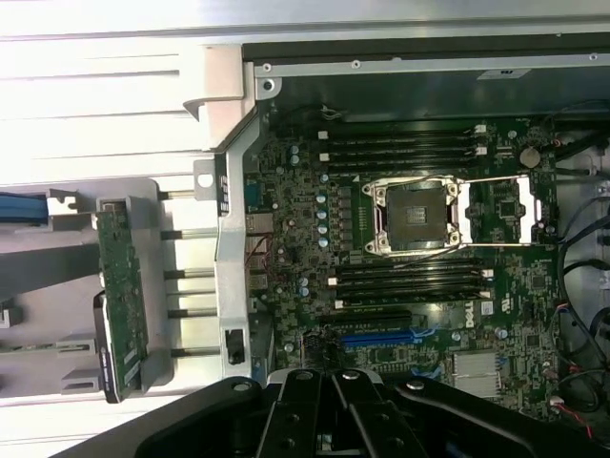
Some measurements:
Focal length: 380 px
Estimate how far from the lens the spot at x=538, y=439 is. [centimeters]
Approximately 7.7 cm

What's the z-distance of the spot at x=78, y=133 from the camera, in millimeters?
Approximately 368 mm

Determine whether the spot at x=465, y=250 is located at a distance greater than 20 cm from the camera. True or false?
True

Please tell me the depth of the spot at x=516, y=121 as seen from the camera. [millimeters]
Approximately 364 mm

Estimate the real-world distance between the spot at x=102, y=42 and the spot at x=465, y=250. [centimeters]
Approximately 41.1 cm

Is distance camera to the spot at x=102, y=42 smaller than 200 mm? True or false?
False

